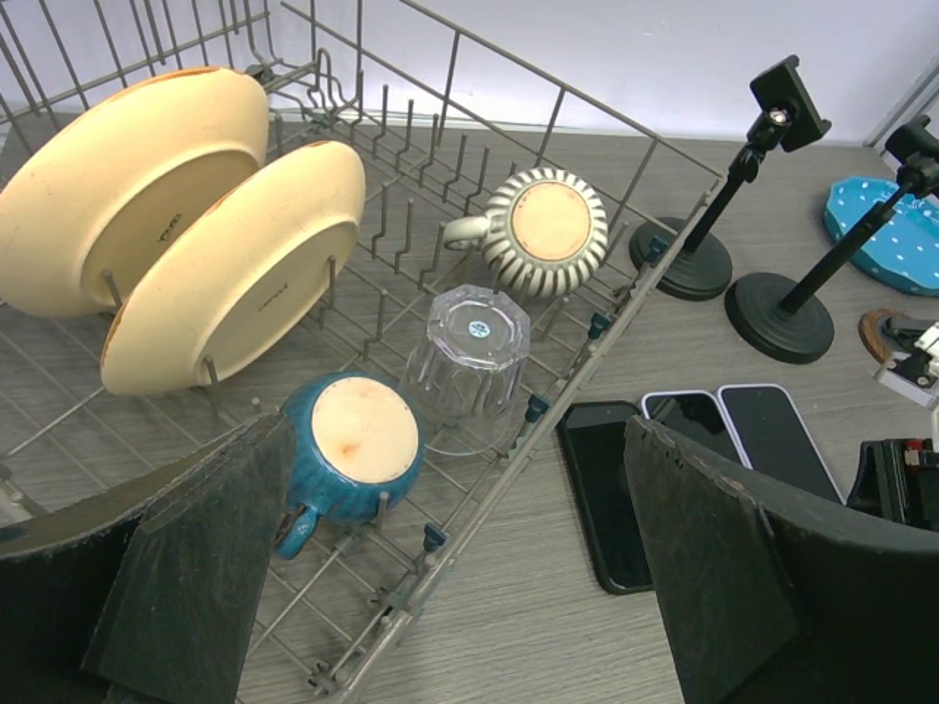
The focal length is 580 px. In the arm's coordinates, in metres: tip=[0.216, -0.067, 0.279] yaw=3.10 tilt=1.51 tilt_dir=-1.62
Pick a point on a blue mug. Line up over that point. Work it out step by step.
Blue mug: pixel (360, 448)
Going straight down, the gripper lands at: (388, 629)
Gap right in the image ≈ -0.028 m
Gap up in the image ≈ 0.065 m
Image right, in the arm's axes = (cos(yaw), sin(yaw)) = (cos(3.10), sin(3.10)) = (-0.999, 0.042)
Image up, in the arm's axes = (-sin(yaw), cos(yaw)) = (-0.042, -0.999)
Move = gap right · image right + gap up · image up = -0.028 · (-0.999, 0.042) + 0.065 · (-0.042, -0.999) = (0.025, -0.066) m
Target = tip + move = (0.216, -0.067) + (0.025, -0.066) = (0.241, -0.133) m
Length of the move = √(0.025² + (-0.066)²) = 0.071 m
Lined up before the move (within 0.02 m)? 0.071 ≥ 0.02, so no
